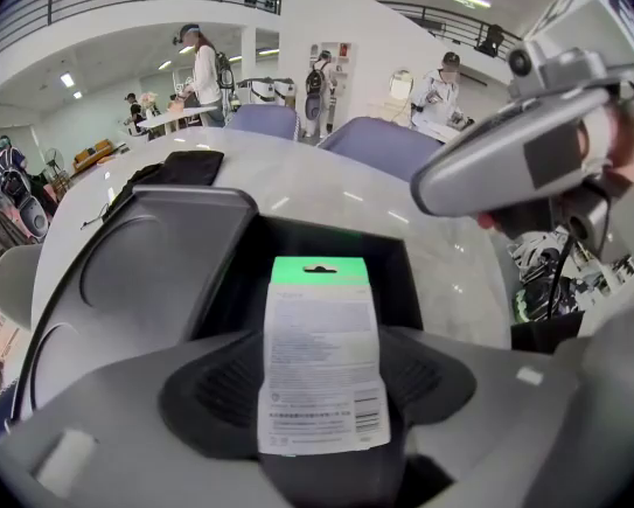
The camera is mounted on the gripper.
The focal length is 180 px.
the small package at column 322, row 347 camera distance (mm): 91
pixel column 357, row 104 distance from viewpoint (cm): 262
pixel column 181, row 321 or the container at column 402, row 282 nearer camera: pixel column 181, row 321
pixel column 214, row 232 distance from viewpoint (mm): 106
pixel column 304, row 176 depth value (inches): 12
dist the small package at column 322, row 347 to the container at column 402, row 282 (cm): 7
